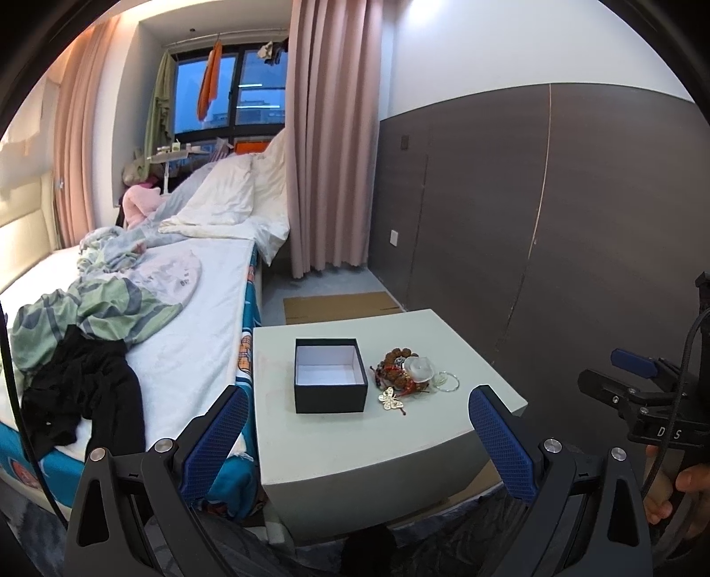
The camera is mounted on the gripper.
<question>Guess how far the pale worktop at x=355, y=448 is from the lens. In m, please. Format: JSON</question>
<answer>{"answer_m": 0.33}</answer>
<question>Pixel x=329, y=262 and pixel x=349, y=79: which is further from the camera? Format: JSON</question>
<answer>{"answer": "pixel x=329, y=262"}</answer>
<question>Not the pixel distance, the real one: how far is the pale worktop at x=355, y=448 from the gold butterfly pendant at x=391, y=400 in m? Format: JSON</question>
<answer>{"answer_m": 0.11}</answer>
